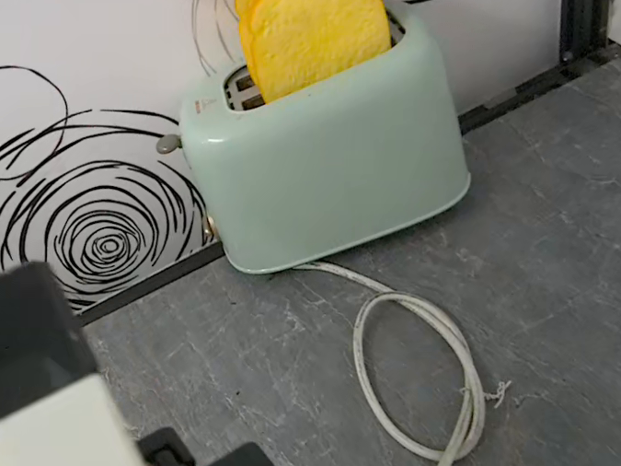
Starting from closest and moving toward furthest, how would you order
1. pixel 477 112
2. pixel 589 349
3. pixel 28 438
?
pixel 28 438 → pixel 589 349 → pixel 477 112

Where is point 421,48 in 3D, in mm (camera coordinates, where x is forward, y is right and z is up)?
(529, 78, 134)

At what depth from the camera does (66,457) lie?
9.4cm

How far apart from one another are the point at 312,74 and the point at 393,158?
9.4cm

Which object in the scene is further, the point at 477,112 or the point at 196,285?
the point at 477,112

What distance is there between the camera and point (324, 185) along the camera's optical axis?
0.558 m

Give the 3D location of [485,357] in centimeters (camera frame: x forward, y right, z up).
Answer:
(53.8, 12.3, -8.9)

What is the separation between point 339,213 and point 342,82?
0.111 meters

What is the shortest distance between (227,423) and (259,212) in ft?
0.572

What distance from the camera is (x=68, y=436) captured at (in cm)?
9.6

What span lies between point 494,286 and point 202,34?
32.4 centimetres

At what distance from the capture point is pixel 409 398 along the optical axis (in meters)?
0.526

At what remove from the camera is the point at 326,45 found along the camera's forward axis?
52.7 centimetres

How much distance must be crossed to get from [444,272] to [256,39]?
9.76 inches

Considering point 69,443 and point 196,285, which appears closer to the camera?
point 69,443

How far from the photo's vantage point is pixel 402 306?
0.577m

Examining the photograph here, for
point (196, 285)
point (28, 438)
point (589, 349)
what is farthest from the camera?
point (196, 285)

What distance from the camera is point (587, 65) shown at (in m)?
0.732

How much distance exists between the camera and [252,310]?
0.606 meters

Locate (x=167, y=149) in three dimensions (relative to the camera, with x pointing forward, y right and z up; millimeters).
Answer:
(563, -133, 73)

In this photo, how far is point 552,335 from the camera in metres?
0.542

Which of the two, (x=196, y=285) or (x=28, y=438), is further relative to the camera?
(x=196, y=285)

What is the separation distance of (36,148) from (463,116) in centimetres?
46.9
